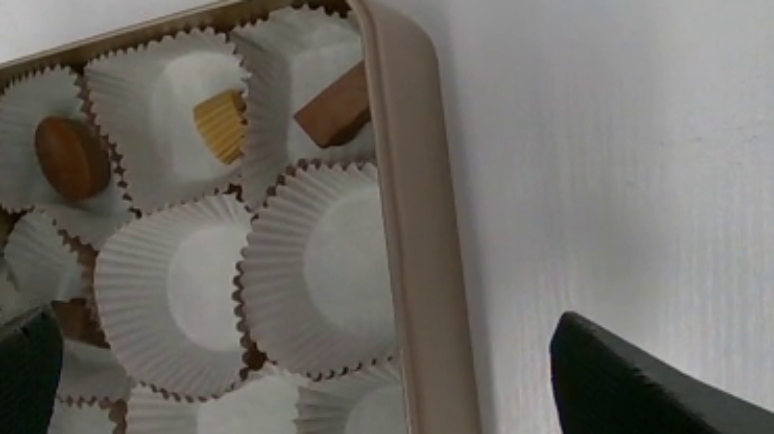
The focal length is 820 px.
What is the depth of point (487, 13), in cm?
27.2
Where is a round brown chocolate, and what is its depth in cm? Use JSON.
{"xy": [71, 155], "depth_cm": 32.8}
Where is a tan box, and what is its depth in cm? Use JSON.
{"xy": [414, 182], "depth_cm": 24.6}
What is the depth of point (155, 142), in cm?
32.2
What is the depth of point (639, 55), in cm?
25.2
